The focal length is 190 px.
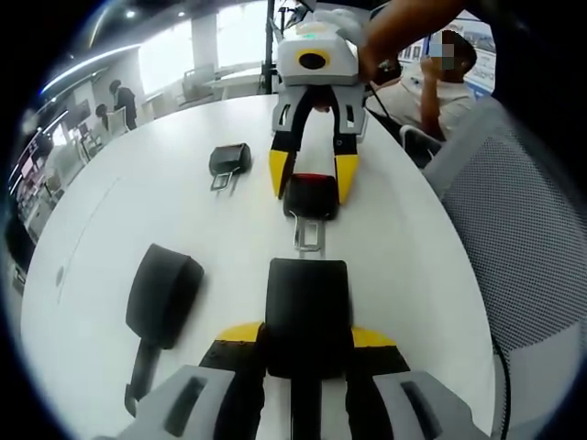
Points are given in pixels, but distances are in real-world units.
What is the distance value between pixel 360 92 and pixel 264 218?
0.547 feet

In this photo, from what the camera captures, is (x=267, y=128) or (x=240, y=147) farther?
(x=267, y=128)

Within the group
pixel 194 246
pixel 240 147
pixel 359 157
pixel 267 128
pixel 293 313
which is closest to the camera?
pixel 293 313

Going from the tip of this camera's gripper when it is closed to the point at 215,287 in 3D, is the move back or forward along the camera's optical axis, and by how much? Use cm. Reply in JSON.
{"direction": "forward", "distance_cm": 2.3}

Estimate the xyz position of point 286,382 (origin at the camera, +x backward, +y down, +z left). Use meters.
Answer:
(-0.100, 0.093, 0.010)

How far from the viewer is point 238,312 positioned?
128 millimetres

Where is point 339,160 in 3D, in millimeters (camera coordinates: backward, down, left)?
(-174, -73, -36)

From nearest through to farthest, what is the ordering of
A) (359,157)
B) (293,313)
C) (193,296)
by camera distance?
(293,313) → (193,296) → (359,157)

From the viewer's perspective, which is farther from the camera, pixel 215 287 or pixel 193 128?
pixel 193 128

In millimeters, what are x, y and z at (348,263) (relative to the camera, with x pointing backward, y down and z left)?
(-156, 21, -38)

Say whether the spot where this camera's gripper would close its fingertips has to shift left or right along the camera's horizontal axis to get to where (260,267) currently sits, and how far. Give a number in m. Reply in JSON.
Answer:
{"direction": "left", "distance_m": 0.036}

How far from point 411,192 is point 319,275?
0.184 m

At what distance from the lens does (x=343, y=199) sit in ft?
0.605

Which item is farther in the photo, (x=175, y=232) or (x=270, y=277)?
(x=175, y=232)

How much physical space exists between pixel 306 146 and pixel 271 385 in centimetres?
29.4

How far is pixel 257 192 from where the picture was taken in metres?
0.206

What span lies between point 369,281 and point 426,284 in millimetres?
56

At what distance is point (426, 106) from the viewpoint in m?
0.620

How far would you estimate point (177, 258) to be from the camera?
4.91 inches

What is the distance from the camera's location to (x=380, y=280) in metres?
0.147

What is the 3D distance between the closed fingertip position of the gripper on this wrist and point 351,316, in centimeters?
3.5

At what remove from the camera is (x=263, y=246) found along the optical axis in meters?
0.163

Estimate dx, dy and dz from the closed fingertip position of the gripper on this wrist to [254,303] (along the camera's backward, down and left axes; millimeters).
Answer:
(-17, -11, 38)

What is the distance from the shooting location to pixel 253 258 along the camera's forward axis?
0.156 metres

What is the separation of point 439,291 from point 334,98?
8.72 inches

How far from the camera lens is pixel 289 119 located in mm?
181

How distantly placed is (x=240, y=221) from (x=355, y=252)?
0.109 m
